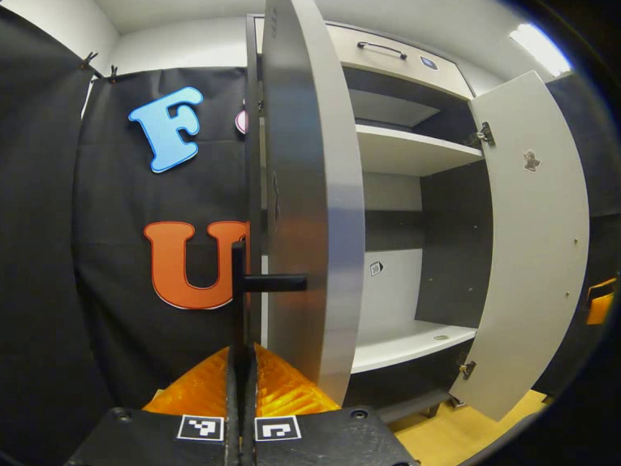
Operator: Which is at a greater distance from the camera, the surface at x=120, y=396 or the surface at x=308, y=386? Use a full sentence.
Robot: Between the surface at x=120, y=396 and the surface at x=308, y=386, the greater distance from the camera belongs to the surface at x=120, y=396.
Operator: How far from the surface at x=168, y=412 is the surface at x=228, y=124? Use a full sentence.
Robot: The vector from the surface at x=228, y=124 to the surface at x=168, y=412 has a length of 79.5 cm.
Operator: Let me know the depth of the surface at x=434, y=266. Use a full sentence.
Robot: The surface at x=434, y=266 is at a depth of 63.9 cm.
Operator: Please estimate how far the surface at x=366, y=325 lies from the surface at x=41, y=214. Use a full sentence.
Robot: Taking depth into account, the surface at x=366, y=325 and the surface at x=41, y=214 are 90.4 cm apart.
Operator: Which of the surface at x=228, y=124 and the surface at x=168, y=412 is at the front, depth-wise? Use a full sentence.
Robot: When the surface at x=228, y=124 and the surface at x=168, y=412 are compared by distance to the camera, the closer is the surface at x=168, y=412.
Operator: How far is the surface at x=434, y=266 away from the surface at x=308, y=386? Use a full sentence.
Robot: In the real scene, the surface at x=434, y=266 and the surface at x=308, y=386 are separated by 64.1 cm, point to point.
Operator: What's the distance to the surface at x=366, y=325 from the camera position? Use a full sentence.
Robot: The estimated depth of the surface at x=366, y=325 from the camera is 64.0 cm.
